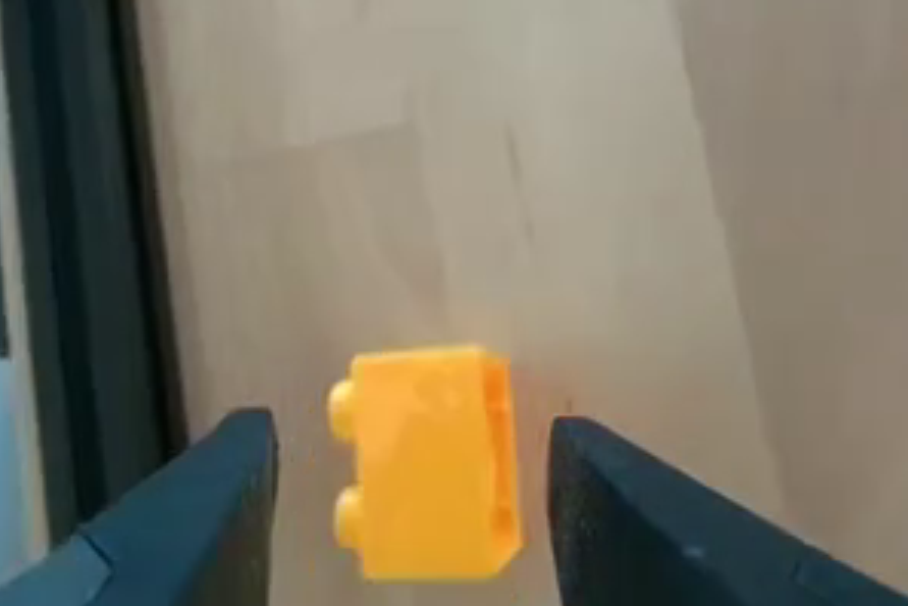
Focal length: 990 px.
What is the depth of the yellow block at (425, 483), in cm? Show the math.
Actual span ≈ 3.2 cm
Edge pixels: (418, 350), (431, 580)
Apparent span = √((431 - 418)² + (580 - 350)²) = 230 px
Depth = focal length × actual span / apparent span = 990 × 3.2 / 230 = 13.8 cm
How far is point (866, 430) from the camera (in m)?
0.148
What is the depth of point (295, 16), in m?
0.190
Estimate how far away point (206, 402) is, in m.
0.183
